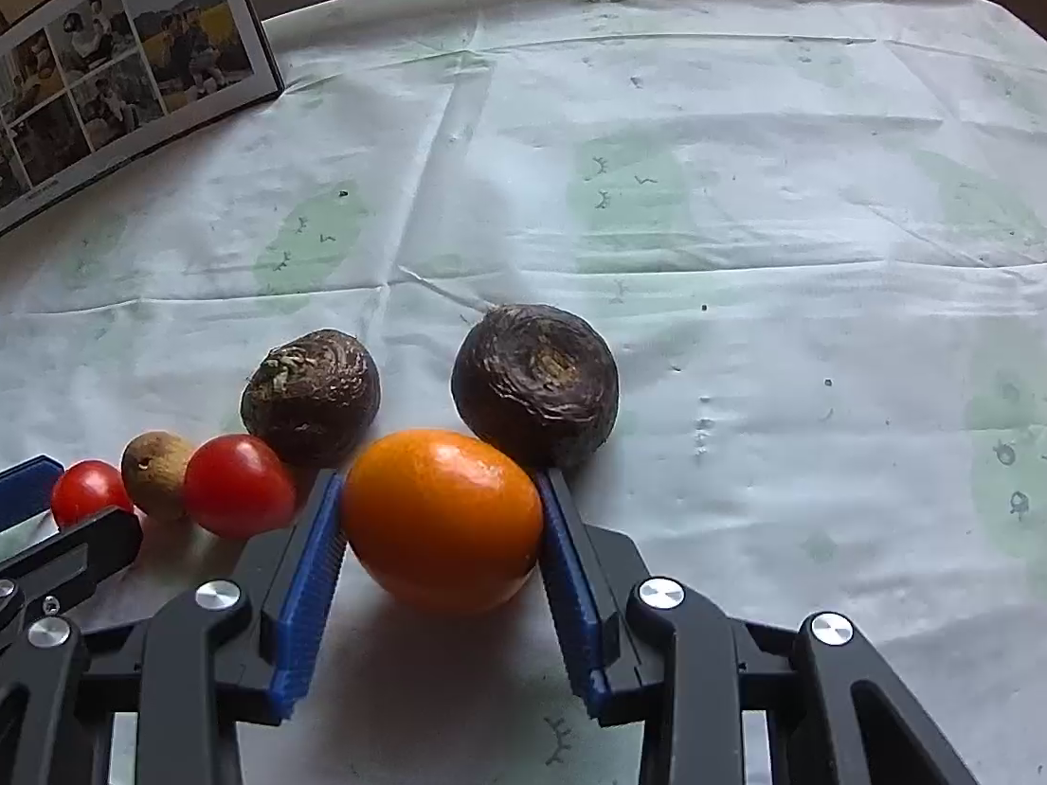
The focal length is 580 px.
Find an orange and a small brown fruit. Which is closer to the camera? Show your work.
Orange: at (442, 515), depth ≈ 9.8 cm
Small brown fruit: at (152, 469), depth ≈ 14.2 cm
Depths: 9.8 < 14.2
Closer: orange
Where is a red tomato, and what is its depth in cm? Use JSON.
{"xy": [236, 490], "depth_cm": 13.0}
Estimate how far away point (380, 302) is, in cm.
19.1
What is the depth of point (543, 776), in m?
0.09
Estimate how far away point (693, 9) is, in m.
0.29
